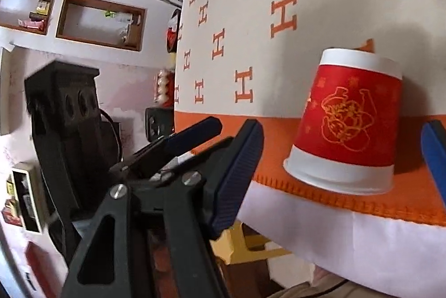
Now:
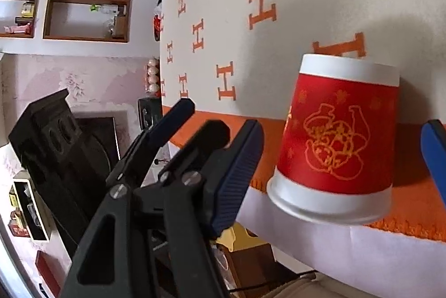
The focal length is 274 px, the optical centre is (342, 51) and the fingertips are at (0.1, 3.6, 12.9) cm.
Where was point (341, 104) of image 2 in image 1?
[353, 87]
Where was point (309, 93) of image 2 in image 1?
[327, 79]
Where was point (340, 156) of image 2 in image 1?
[351, 130]
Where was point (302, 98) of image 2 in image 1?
[321, 83]
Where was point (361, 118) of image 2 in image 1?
[369, 100]
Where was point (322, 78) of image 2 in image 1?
[339, 67]
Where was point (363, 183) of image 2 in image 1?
[369, 156]
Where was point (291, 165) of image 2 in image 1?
[308, 139]
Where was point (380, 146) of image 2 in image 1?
[384, 127]
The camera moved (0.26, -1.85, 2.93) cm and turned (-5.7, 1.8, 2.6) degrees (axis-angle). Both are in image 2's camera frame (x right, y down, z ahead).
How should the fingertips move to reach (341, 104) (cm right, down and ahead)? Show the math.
Match in image 1: (353, 87)
Lens distortion: small
With the camera's turn undone = (353, 87) rotated by (5.7, -1.8, -2.6) degrees = (345, 59)
Disparity in y = 59 - 104 = -45 px
Pixels from centre = 59 - 51 = 8 px
Depth = (focal length * move down - pixels from centre * move ahead) / disparity = (274 * (-1.85) - 8 * 2.93) / (-45) = (-506.9 - 23.44) / (-45) = -530.34 / (-45) = 11.8 cm
Right of the camera = (x - centre x) * depth / focal length = (341 - 342) * 11.8 / 274 = 0.0 cm
Down from the camera = (y - centre y) * depth / focal length = (104 - 51) * 11.8 / 274 = 2.3 cm
From the fingertips = (right, down, depth) - fingertips = (0.0, 2.3, 11.8) - (0.1, 3.6, 12.9) = (-0.1, -1.3, -1.1) cm
Is that point where the fingertips would close? maybe
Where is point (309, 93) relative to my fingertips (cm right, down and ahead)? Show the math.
Match in image 1: (327, 79)
Lens distortion: small
With the camera's turn undone = (327, 79) rotated by (5.7, -1.8, -2.6) degrees = (319, 53)
Disparity in y = 53 - 93 = -40 px
Pixels from centre = 53 - 51 = 2 px
Depth = (focal length * move down - pixels from centre * move ahead) / disparity = (274 * (-1.85) - 2 * 2.93) / (-40) = (-506.9 - 5.86) / (-40) = -512.76 / (-40) = 12.8 cm
Right of the camera = (x - centre x) * depth / focal length = (309 - 342) * 12.8 / 274 = -1.5 cm
Down from the camera = (y - centre y) * depth / focal length = (93 - 51) * 12.8 / 274 = 2.0 cm
From the fingertips = (right, down, depth) - fingertips = (-1.5, 2.0, 12.8) - (0.1, 3.6, 12.9) = (-1.6, -1.6, -0.1) cm
Is that point where the fingertips would close? maybe
